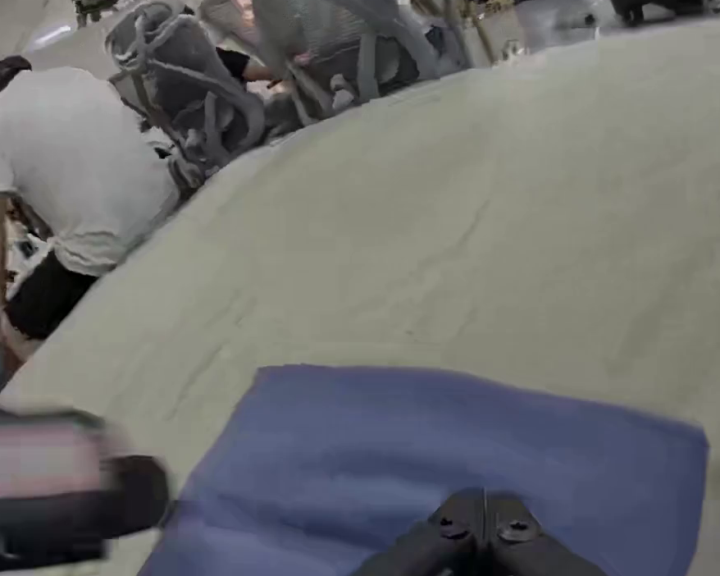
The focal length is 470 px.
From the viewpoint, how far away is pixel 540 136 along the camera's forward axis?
44.6 centimetres

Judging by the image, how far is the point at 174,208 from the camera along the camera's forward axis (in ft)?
4.40

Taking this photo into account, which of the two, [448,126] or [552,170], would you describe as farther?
[448,126]

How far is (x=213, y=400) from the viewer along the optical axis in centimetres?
36.7

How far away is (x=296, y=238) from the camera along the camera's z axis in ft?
1.82

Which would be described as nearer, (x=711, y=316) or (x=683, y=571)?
(x=683, y=571)

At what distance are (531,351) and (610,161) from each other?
0.697 feet

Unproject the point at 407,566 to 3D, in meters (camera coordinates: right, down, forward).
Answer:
(0.006, 0.051, 0.076)

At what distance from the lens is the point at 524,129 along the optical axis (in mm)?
482

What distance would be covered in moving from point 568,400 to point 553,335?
0.05 m

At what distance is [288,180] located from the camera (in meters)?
0.83

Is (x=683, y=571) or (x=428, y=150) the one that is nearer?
(x=683, y=571)

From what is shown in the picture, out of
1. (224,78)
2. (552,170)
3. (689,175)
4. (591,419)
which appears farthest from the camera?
(224,78)

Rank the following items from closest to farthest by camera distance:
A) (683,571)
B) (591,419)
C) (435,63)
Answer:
(683,571) → (591,419) → (435,63)

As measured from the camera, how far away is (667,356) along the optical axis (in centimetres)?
18.1

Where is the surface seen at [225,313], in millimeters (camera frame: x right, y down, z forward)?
(-144, 27, 491)

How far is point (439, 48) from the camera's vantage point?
126.7cm

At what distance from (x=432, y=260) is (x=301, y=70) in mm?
1052

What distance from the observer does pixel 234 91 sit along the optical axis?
63.90 inches

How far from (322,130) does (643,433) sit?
104.2 centimetres

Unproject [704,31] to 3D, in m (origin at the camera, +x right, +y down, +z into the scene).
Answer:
(0.499, -0.410, 0.505)

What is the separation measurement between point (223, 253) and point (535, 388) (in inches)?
21.89

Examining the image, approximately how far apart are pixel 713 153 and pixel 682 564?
306mm
